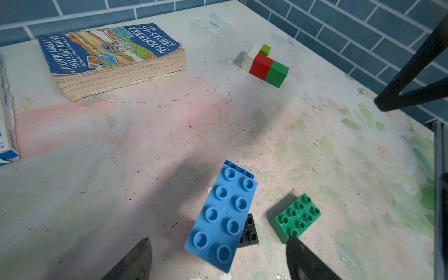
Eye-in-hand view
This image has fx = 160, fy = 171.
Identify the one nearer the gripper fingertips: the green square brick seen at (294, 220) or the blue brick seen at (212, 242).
blue brick
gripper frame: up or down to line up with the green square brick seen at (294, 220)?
down
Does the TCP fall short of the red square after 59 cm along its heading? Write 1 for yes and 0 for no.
0
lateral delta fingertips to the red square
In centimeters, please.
right 9.3
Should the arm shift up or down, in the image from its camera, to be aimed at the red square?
up
